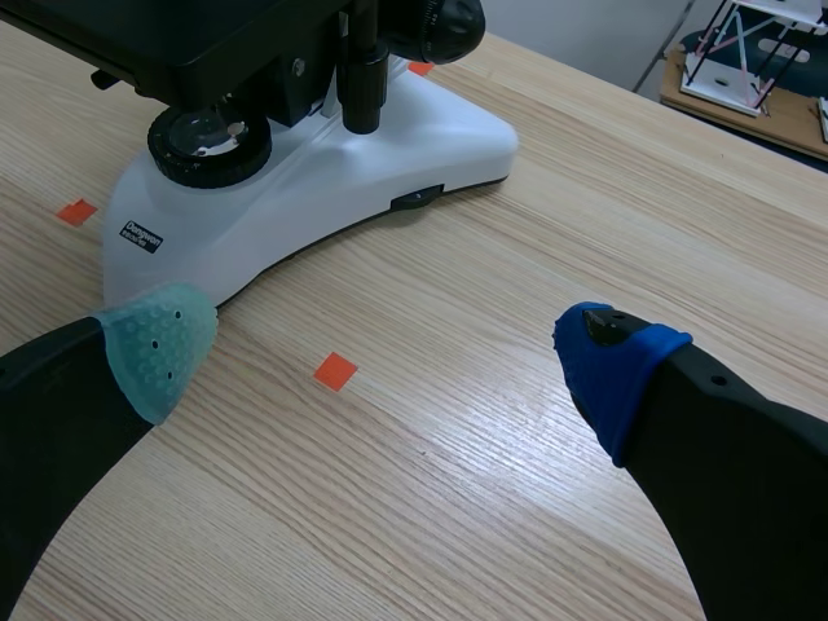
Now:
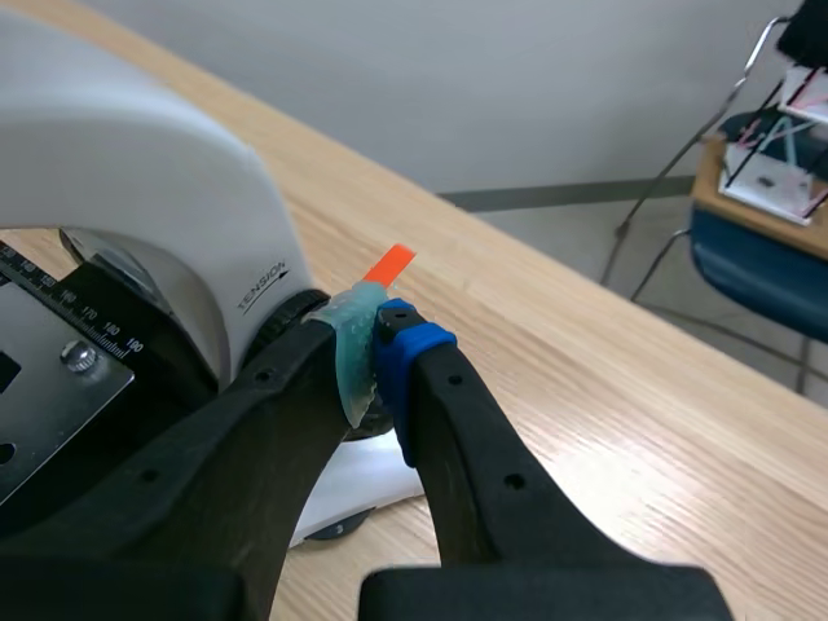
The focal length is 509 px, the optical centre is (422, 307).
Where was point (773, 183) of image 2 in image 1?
[727, 83]
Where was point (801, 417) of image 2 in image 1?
[763, 159]
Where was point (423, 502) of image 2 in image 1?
[478, 201]
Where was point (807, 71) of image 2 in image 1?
out of view
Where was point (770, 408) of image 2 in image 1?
[739, 153]
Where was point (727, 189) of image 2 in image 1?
[688, 87]
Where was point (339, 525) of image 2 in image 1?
[418, 194]
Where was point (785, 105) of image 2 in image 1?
[738, 1]
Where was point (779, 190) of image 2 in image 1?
[733, 88]
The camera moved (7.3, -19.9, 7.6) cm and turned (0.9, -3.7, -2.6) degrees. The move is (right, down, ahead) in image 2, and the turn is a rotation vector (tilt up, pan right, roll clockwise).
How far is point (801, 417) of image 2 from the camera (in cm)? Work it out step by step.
In image 1: (763, 159)
Lens distortion: small
Without the rotation = (763, 159) rotated by (-0.9, 3.7, 2.6) degrees = (818, 178)
Disparity in y = 178 − 417 = -239 px
Pixels from centre = 178 − 307 = -129 px
Depth = (focal length × move down − pixels from centre × move ahead) ÷ disparity = (509 × (-19.9) − (-129) × 7.6) ÷ (-239) = (-10129.1 − (-980.4)) ÷ (-239) = -9148.7 ÷ (-239) = 38.3 cm
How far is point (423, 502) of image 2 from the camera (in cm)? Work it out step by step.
In image 1: (478, 201)
Lens distortion: small
Without the rotation = (478, 201) rotated by (-0.9, 3.7, 2.6) degrees = (516, 212)
Disparity in y = 212 − 502 = -290 px
Pixels from centre = 212 − 307 = -95 px
Depth = (focal length × move down − pixels from centre × move ahead) ÷ disparity = (509 × (-19.9) − (-95) × 7.6) ÷ (-290) = (-10129.1 − (-722)) ÷ (-290) = -9407.1 ÷ (-290) = 32.4 cm
